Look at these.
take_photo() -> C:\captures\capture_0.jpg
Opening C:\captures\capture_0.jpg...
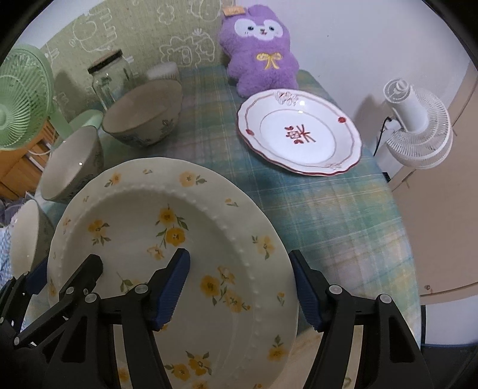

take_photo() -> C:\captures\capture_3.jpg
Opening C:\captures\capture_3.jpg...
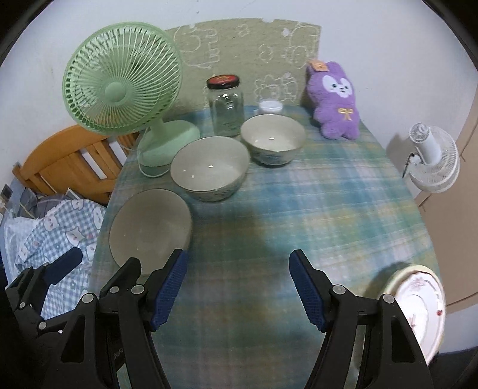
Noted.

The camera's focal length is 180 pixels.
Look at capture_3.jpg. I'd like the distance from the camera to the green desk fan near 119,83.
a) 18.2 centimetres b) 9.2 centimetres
a)
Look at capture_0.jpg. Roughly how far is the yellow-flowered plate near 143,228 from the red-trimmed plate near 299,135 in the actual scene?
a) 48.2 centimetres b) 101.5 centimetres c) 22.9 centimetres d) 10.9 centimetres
c)
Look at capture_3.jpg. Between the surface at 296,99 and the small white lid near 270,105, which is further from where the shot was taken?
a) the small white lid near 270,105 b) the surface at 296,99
b)
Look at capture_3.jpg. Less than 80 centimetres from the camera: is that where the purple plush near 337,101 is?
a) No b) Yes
b)
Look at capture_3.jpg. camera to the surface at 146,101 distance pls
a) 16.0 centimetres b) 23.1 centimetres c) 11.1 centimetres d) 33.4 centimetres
b)
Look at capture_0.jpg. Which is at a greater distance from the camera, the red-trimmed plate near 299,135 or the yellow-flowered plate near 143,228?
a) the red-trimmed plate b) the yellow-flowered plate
a)
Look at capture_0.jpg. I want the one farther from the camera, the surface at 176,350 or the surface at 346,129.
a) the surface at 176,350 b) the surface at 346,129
b)
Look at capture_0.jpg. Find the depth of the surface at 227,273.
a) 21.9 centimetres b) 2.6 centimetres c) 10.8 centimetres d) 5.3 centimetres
c)
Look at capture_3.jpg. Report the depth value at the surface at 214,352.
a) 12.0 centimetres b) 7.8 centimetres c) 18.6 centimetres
c)
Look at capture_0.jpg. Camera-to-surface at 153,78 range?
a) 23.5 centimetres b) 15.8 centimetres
a)
